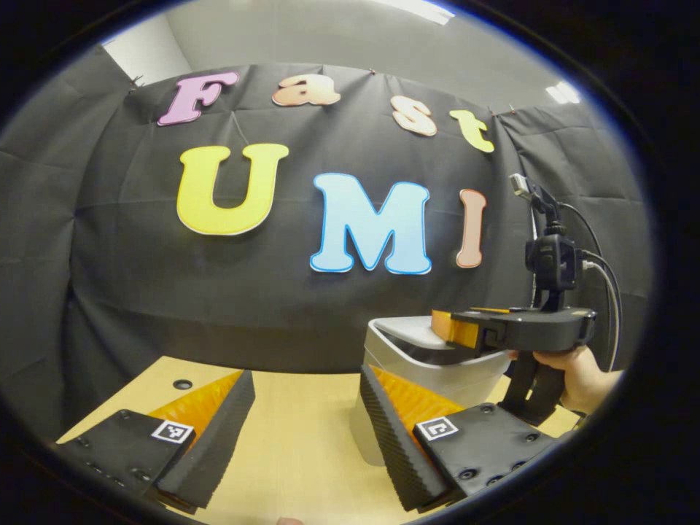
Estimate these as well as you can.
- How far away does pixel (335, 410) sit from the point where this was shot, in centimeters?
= 49.0
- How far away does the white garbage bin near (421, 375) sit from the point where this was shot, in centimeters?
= 23.8
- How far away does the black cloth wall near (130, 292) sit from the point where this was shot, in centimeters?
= 52.3
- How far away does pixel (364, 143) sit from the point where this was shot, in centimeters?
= 70.7
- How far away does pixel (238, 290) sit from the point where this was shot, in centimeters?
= 62.5
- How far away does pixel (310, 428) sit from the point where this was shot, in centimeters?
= 40.3
